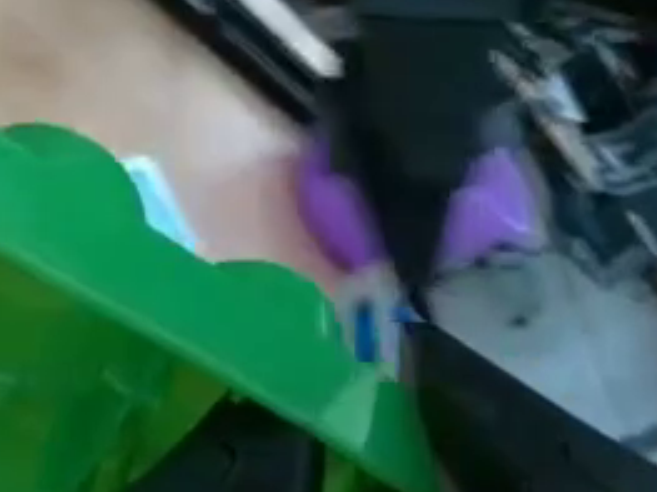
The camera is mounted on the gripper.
The point at (x=383, y=378) and the brick seen at (x=63, y=363) are 0.04 m apart.
The point at (x=615, y=211) and the point at (x=608, y=295) are 0.44 m apart.
The point at (x=103, y=46) and the point at (x=650, y=285) are 3.99 m apart.
The point at (x=76, y=470) and the point at (x=603, y=290) are 4.34 m apart.
Depth comparison of the point at (x=383, y=378) and the point at (x=615, y=211): the farther is the point at (x=615, y=211).
The estimated depth of the point at (x=608, y=295) from the camera is 4.18 m.
